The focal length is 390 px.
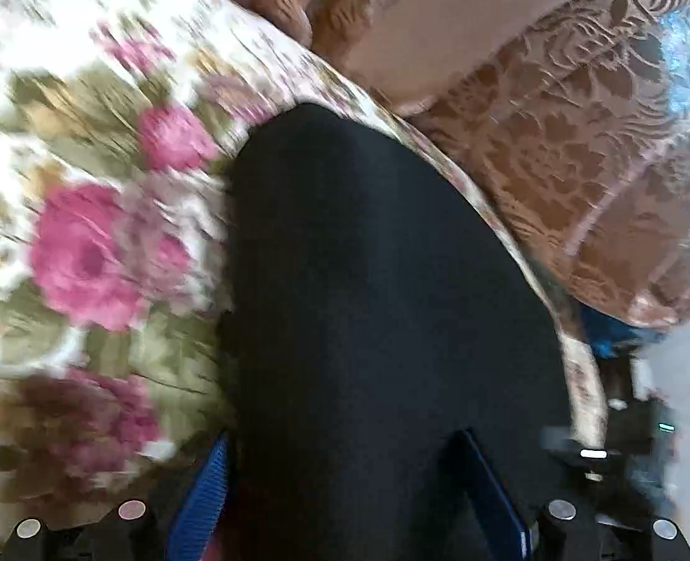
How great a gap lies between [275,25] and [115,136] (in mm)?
281

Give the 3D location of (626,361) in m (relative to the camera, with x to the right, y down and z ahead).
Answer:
(0.735, 0.182, 0.794)

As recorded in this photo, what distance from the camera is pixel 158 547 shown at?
2.24 inches

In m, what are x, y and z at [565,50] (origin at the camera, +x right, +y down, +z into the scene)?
(0.262, -0.293, 0.353)

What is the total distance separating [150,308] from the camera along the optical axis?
0.127m

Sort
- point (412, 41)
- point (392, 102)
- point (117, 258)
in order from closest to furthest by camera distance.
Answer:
point (117, 258) < point (412, 41) < point (392, 102)

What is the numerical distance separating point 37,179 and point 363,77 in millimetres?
378

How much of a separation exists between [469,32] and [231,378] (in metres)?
0.387

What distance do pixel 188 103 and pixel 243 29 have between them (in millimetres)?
144

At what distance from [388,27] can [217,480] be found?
42.3cm

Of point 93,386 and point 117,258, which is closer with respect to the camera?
point 93,386

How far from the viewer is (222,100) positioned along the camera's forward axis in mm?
215

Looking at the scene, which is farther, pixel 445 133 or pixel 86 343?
pixel 445 133

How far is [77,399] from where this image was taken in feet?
0.308

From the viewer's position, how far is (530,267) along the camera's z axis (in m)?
0.674

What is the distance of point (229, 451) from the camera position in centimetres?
11.1

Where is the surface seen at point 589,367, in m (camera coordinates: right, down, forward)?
(0.546, 0.175, 0.722)

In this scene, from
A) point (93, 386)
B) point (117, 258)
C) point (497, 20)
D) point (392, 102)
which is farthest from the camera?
point (392, 102)

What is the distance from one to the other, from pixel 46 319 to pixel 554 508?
0.494 feet

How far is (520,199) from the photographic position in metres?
0.586

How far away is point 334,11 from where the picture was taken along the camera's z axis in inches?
14.32

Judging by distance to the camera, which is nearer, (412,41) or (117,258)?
(117,258)

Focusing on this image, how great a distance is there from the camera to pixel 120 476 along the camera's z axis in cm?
9.3
